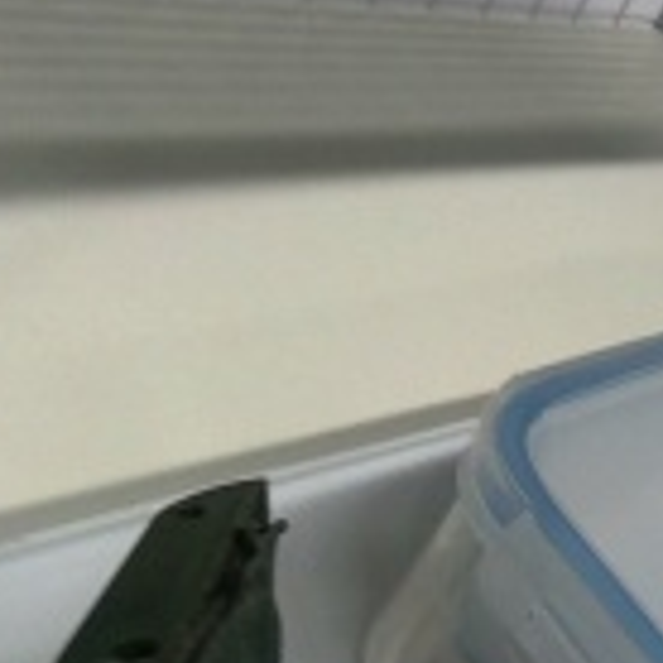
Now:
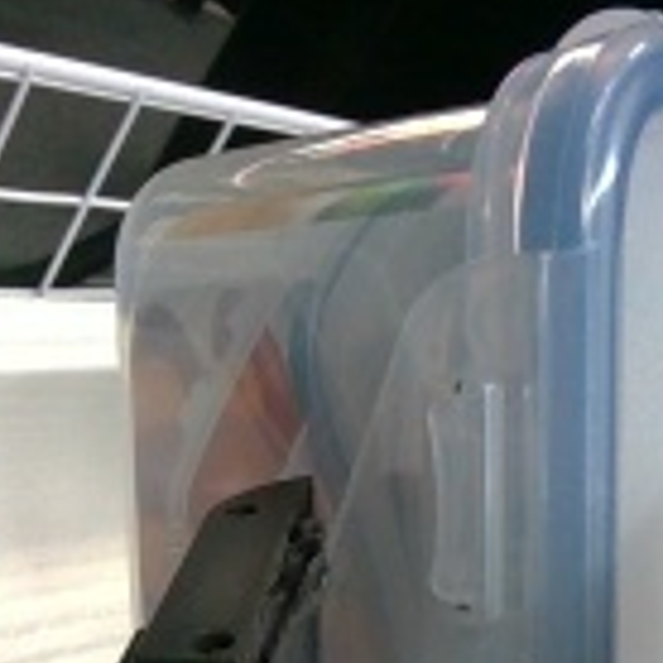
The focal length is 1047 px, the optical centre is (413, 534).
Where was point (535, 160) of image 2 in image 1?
moved
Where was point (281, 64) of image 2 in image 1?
out of view
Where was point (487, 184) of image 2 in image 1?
moved
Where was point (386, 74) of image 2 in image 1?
out of view
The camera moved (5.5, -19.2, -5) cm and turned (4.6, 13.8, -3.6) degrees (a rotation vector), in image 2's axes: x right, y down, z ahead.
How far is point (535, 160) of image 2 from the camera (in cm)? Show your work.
Match in image 1: it moved, so can't triangulate
Estimated depth ≈ 9.7 cm
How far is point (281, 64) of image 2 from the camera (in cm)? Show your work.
Match in image 1: out of view, so can't triangulate
Estimated depth ≈ 130.8 cm
